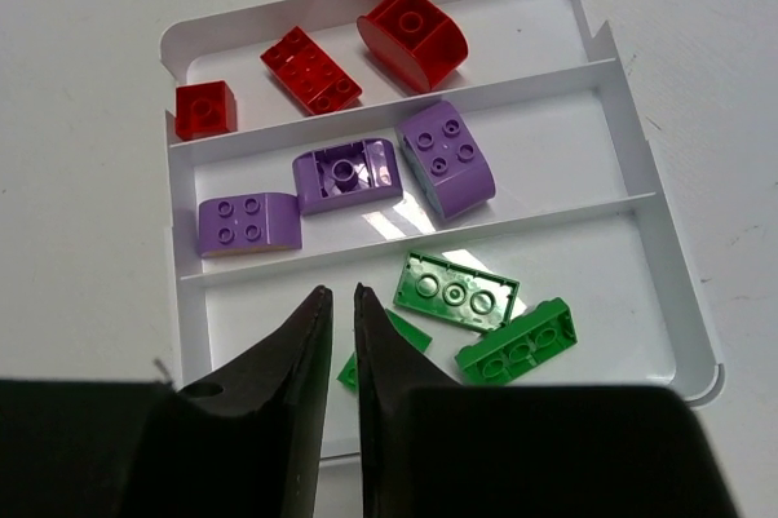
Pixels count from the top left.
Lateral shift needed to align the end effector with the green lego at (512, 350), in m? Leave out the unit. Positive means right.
0.083
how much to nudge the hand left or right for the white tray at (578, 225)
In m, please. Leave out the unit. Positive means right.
0.130
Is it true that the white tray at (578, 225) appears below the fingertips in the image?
no
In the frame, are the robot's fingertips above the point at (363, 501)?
yes
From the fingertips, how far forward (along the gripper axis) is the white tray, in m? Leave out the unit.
0.113
